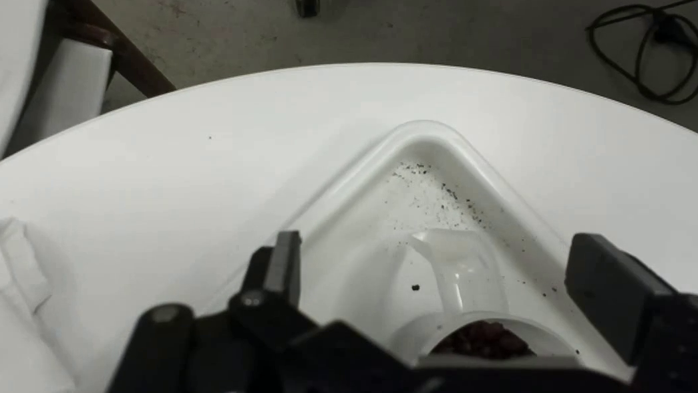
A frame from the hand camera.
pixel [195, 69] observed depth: 1.126 m
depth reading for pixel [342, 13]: 1.164 m
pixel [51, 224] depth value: 0.290 m
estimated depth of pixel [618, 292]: 0.134 m
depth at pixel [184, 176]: 0.301 m
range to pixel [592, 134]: 0.323 m
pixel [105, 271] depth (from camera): 0.288 m
